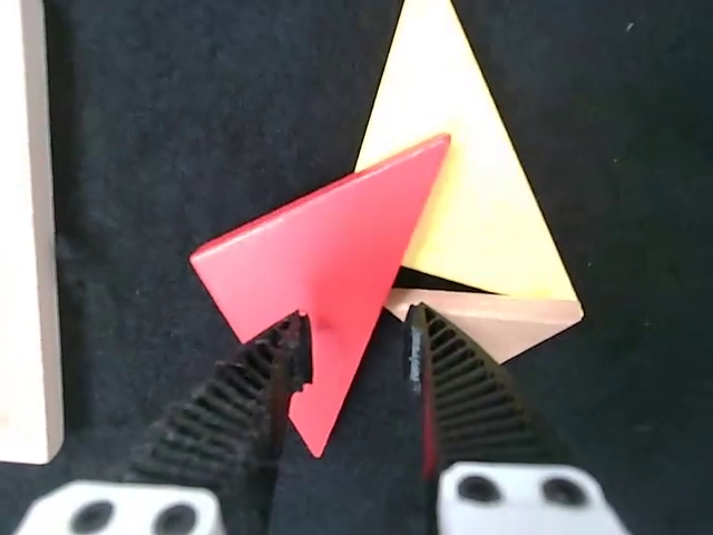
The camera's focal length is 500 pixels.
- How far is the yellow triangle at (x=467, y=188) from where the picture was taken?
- about 5.0 in
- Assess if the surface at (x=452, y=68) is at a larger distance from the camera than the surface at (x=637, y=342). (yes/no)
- no
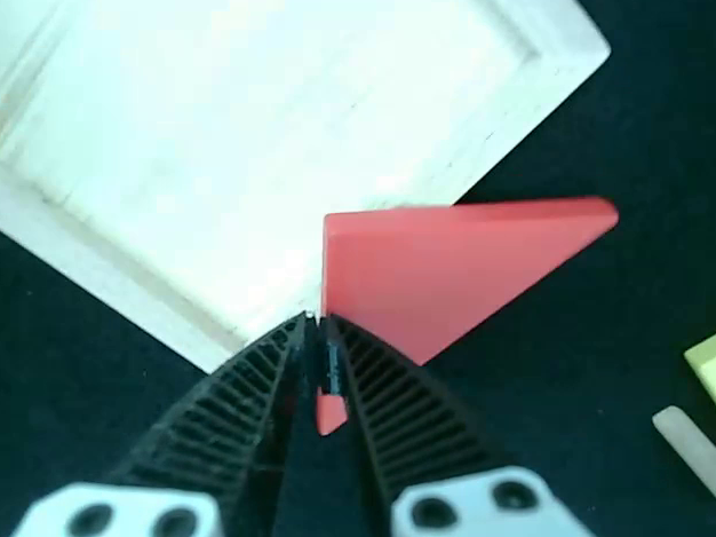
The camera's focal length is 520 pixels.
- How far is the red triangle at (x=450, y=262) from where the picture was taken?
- about 5.0 in
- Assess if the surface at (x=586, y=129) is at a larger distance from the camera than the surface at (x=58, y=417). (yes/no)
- no
